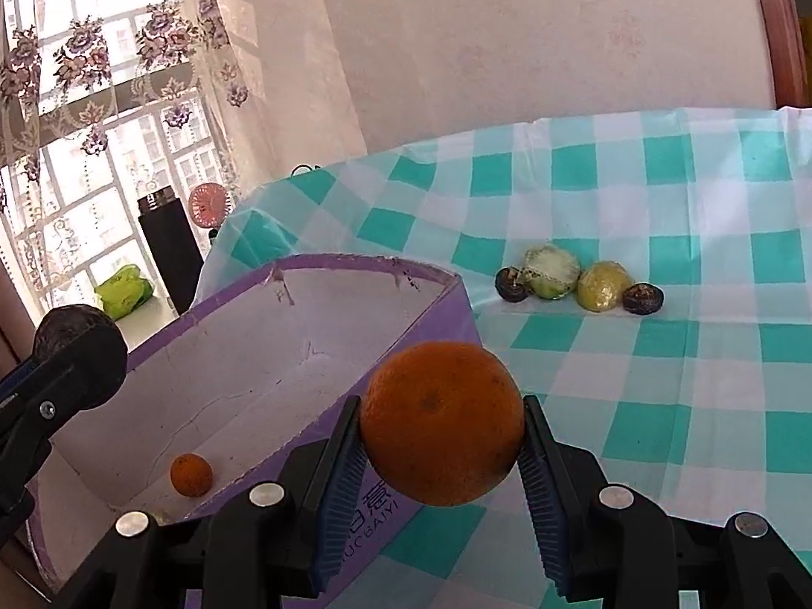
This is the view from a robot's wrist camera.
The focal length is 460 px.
Query: Sweeping your eyes right to left across the picture, which one do you see second, the dimpled orange near (440, 409) or the dark brown round fruit near (643, 298)?
Result: The dimpled orange.
Query: Someone ordered these by distance from the lens, farthest first: the dark brown round fruit near (643, 298), then the dimpled orange near (440, 409). Is that wrong or correct?
Result: Correct.
Query: After a top-bottom mirror of this image, would the dark brown round fruit near (643, 298) sit in the left or right half?
Result: Right.
Query: Turn the image upside down: which of the dimpled orange near (440, 409) or the dark brown round fruit near (643, 298) would now appear lower?
Result: The dark brown round fruit.
